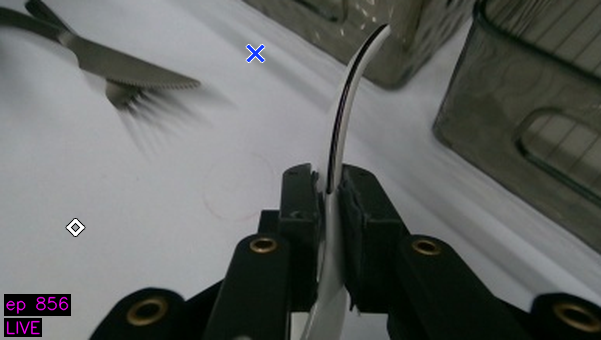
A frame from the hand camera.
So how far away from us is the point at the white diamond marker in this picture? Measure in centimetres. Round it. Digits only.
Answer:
18
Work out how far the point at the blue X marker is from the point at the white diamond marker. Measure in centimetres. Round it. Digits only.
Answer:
15
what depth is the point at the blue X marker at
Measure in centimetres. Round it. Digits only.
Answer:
21
